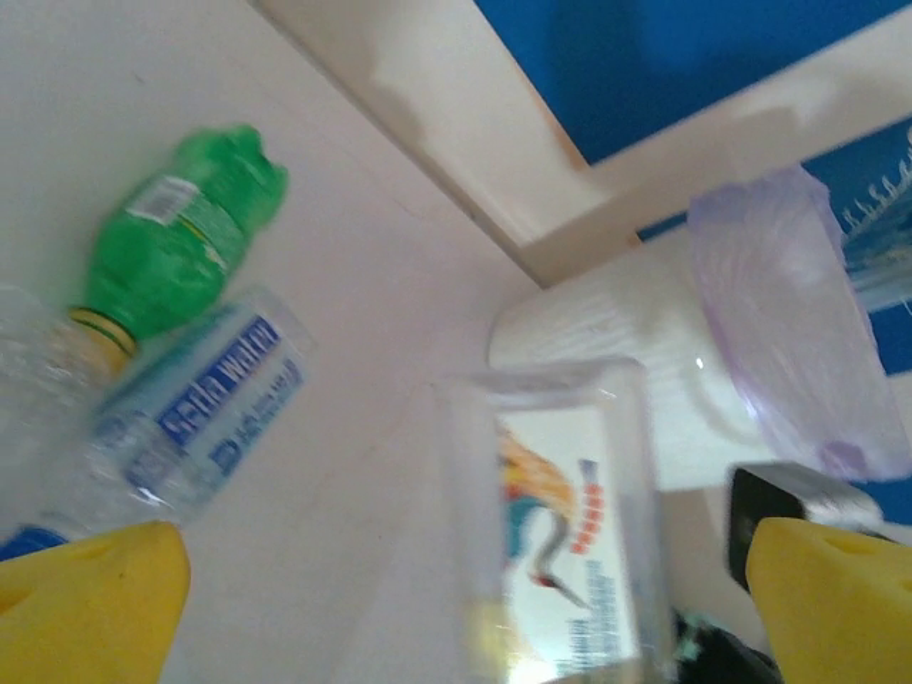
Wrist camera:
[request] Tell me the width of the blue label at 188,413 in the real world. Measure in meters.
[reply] 0.015 m
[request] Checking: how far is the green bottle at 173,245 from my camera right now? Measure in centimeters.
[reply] 24.5 cm
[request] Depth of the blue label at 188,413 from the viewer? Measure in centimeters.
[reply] 22.6 cm
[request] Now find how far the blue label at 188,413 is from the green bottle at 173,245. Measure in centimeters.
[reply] 7.6 cm
